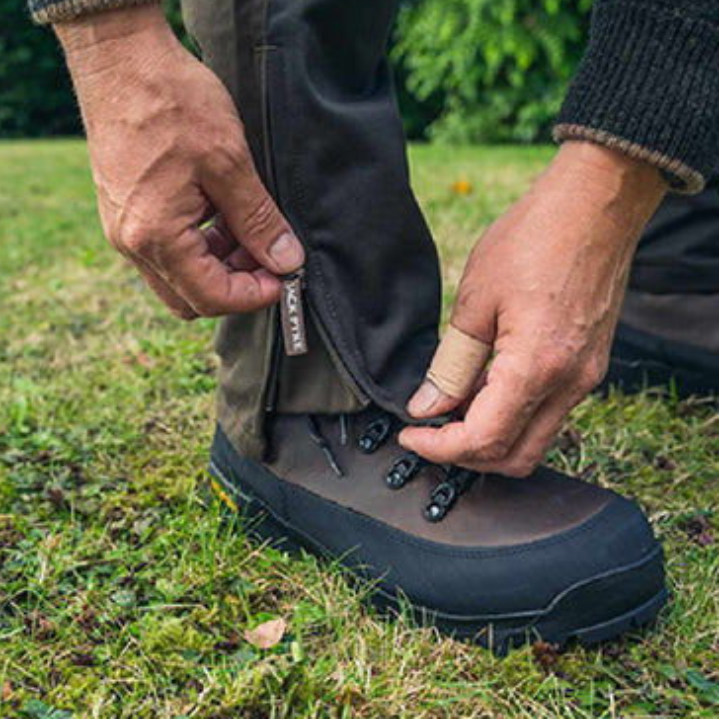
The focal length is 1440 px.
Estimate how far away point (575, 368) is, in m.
0.81
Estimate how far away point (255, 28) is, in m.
0.88
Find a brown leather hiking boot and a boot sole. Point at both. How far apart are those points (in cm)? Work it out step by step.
Brown leather hiking boot: pixel (451, 532), depth ≈ 85.7 cm
Boot sole: pixel (477, 631), depth ≈ 83.4 cm
Gap across the image ≈ 5.4 cm
Depth gap = 85.7 - 83.4 = 2.3 cm
Distance = √(gap across the image² + depth gap²) = √(5.4² + 2.3²) = 5.9 cm
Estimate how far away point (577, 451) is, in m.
1.08
